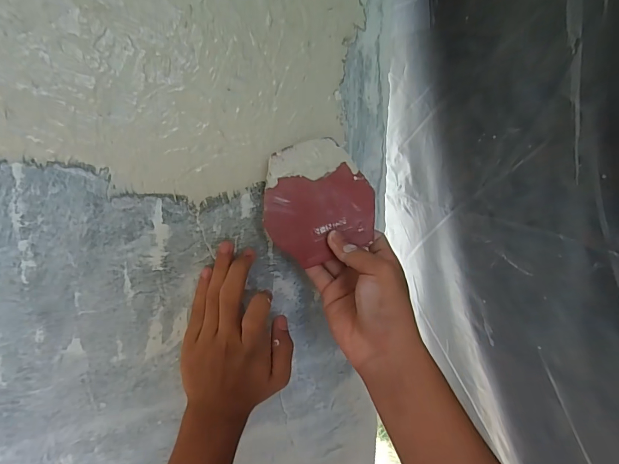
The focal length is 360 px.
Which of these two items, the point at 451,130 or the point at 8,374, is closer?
the point at 8,374

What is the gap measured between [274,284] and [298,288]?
2.8 cm

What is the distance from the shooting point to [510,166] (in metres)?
0.353

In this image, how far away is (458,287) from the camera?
46.6 cm

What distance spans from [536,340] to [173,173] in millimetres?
407

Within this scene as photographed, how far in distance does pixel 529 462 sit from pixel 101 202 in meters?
0.579

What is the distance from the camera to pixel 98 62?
25.2cm

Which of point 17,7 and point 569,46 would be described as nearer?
point 17,7

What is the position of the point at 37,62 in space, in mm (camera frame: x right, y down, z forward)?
(-178, -111, 239)

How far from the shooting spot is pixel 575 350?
36.1 centimetres

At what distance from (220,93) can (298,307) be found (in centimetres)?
21.3

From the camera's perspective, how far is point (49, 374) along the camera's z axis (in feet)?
0.953

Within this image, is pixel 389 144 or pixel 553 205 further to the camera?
pixel 389 144

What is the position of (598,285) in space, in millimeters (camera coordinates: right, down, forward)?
(251, 47, 316)

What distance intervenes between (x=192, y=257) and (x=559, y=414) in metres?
0.430

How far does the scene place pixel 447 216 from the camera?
0.441 meters

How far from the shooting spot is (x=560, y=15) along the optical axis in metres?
0.270

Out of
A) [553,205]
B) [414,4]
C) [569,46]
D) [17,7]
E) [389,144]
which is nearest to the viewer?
[17,7]

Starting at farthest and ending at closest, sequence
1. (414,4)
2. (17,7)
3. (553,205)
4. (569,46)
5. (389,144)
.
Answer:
(389,144), (414,4), (553,205), (569,46), (17,7)

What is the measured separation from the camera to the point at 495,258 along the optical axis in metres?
0.407

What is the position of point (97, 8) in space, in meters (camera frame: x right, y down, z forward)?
(-0.142, -0.150, 0.245)

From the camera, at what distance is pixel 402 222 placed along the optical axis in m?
0.530

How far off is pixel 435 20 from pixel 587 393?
402mm
